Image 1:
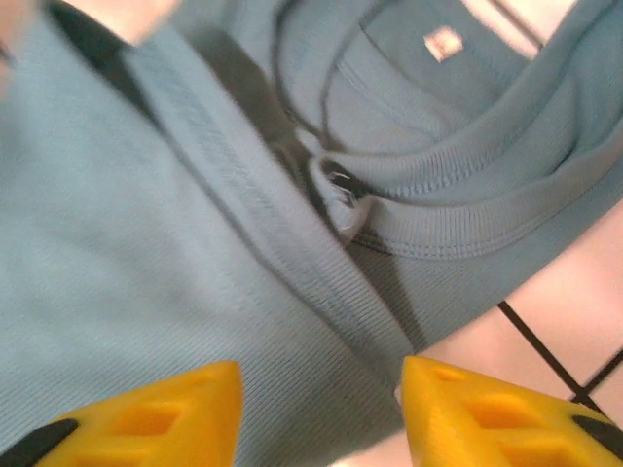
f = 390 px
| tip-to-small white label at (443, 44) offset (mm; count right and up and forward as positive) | 59, 74, 132 |
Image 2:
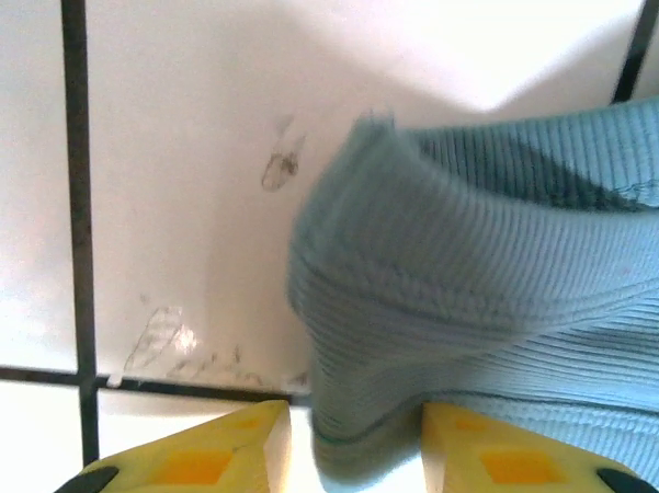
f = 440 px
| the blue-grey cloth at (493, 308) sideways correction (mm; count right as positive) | 26 |
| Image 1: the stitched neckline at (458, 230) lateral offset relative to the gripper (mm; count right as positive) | 58 |
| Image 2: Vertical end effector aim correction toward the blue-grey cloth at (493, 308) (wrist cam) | up |
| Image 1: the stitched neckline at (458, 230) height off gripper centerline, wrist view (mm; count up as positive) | 4 |
